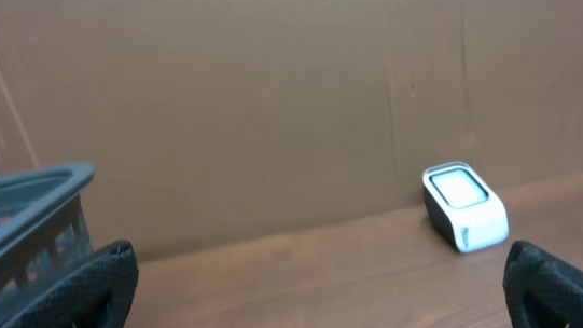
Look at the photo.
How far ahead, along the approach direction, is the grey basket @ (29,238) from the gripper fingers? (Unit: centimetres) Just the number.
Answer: 11.9
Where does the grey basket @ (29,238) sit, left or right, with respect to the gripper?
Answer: left
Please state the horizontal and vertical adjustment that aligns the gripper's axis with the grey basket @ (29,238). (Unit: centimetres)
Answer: left 20.5 / down 10.2
